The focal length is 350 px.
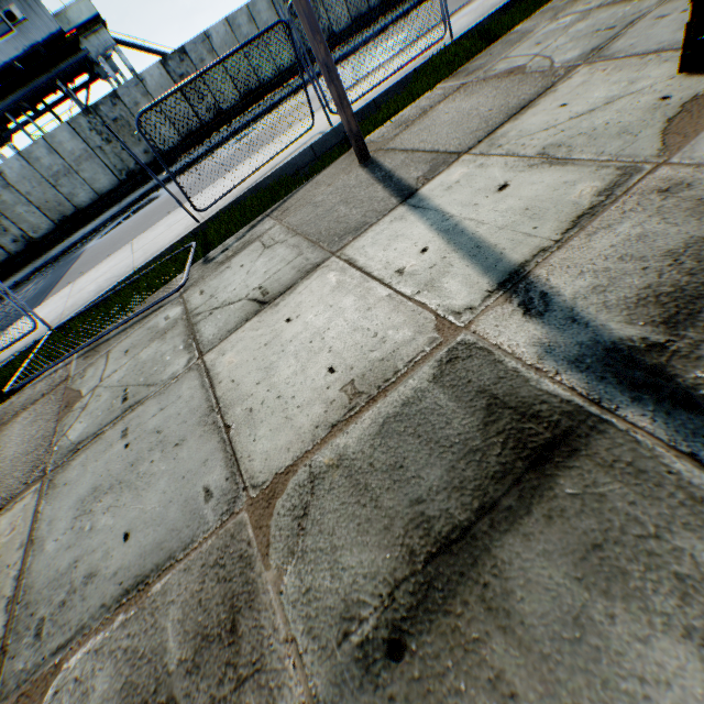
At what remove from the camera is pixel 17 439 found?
15.0 ft

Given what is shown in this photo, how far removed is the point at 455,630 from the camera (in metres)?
1.47

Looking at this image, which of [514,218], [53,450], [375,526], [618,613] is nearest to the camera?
[618,613]

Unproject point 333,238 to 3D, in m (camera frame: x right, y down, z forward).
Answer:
(-0.23, -1.41, 4.37)

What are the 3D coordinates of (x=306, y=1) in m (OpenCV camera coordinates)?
(-0.57, -4.34, 4.36)

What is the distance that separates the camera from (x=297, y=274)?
4.16 meters

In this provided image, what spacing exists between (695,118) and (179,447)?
5.10 m

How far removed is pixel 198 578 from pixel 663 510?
2425 millimetres

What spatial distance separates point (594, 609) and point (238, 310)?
13.0 feet

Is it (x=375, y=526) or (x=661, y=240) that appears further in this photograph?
(x=661, y=240)

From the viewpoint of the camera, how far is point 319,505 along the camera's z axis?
2.11 metres

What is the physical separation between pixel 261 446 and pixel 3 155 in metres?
36.8

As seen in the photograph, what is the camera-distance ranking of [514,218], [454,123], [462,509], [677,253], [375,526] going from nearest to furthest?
[462,509], [375,526], [677,253], [514,218], [454,123]

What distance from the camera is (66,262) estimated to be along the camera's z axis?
1370 cm

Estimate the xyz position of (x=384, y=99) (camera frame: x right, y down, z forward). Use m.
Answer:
(0.71, -5.55, 7.74)

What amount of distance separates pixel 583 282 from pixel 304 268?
9.34 feet

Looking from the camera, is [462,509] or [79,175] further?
[79,175]

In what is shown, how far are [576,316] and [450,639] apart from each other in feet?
6.12

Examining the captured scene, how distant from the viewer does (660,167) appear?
270 centimetres

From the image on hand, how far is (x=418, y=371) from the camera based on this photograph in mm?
2438

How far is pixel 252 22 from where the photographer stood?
1689 cm

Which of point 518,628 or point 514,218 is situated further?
point 514,218

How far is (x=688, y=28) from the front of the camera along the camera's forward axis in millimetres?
3160
